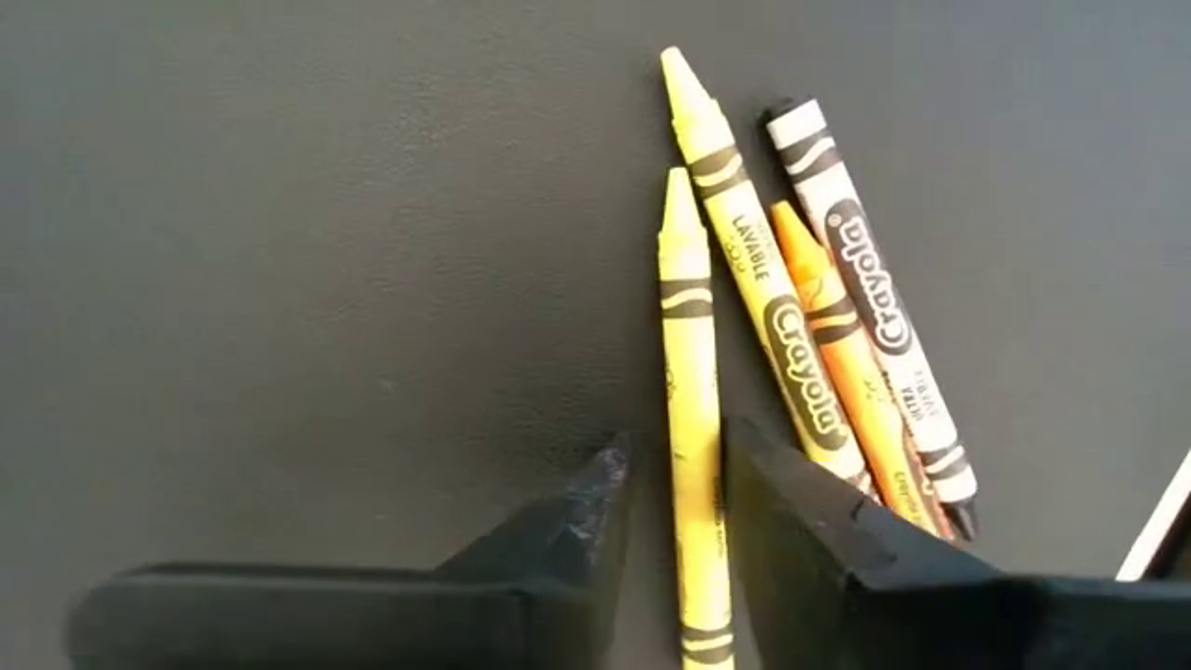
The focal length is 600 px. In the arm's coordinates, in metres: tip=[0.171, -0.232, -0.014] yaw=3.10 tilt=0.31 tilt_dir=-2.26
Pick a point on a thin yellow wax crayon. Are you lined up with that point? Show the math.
Thin yellow wax crayon: pixel (689, 410)
Spot straight below the gripper: (656, 445)
Offset right in the picture ≈ 0.004 m
Offset up in the picture ≈ 0.008 m
Picture right, in the arm's axes = (cos(yaw), sin(yaw)) = (cos(3.10), sin(3.10)) = (-0.999, 0.042)
Picture up, in the arm's axes = (-sin(yaw), cos(yaw)) = (-0.042, -0.999)
Move = offset right × picture right + offset up × picture up = 0.004 × (-0.999, 0.042) + 0.008 × (-0.042, -0.999) = (-0.004, -0.008) m
Goal = tip + move = (0.171, -0.232) + (-0.004, -0.008) = (0.167, -0.240) m
Length of the move = √((-0.004)² + (-0.008)²) = 0.009 m
Lined up (within 0.02 m)? 0.009 < 0.02, so yes
